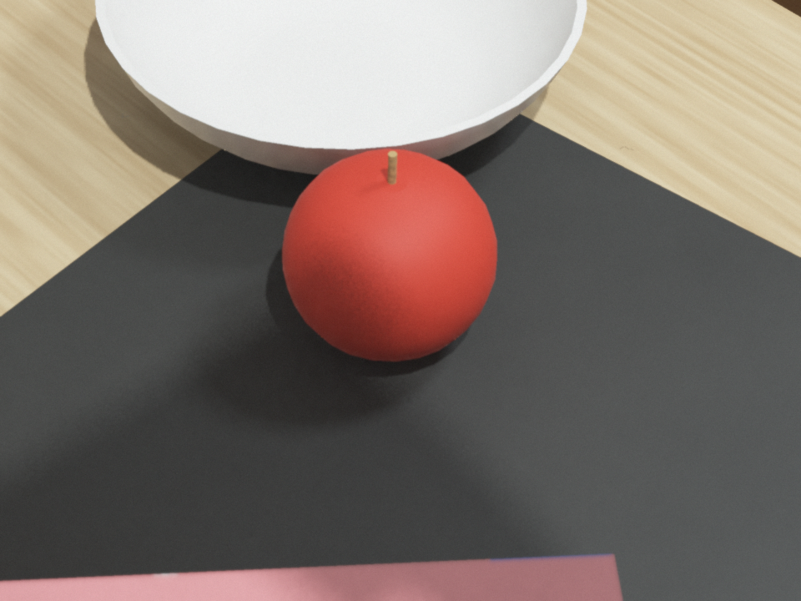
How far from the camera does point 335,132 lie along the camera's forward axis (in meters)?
0.618

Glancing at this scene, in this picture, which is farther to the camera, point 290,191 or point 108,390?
point 290,191

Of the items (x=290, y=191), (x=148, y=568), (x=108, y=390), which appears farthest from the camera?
(x=290, y=191)

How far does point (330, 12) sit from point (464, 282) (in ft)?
0.574

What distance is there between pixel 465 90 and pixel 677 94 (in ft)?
0.239

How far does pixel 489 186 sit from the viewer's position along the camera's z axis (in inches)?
23.91

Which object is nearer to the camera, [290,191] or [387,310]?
[387,310]

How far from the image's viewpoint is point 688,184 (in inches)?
24.04

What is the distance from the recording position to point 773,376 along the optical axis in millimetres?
553

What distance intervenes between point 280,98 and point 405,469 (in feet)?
0.526

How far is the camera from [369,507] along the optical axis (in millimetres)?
515

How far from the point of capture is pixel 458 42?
65.0 centimetres

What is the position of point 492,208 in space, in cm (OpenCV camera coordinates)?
(2.9, -2.9, 60.0)

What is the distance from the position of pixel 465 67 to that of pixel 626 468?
0.176 meters

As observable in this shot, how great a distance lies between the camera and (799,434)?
537 millimetres

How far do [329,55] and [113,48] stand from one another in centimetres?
8.9

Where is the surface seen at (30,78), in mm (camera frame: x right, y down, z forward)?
(-126, -75, 640)

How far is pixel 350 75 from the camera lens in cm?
63.9

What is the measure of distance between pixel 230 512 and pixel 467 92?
188 millimetres

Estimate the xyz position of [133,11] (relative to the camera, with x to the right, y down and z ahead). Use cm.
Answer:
(-8.8, -9.5, 62.2)

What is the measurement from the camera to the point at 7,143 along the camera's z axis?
61.7 cm

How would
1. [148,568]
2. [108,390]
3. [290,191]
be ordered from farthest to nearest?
[290,191] > [108,390] > [148,568]
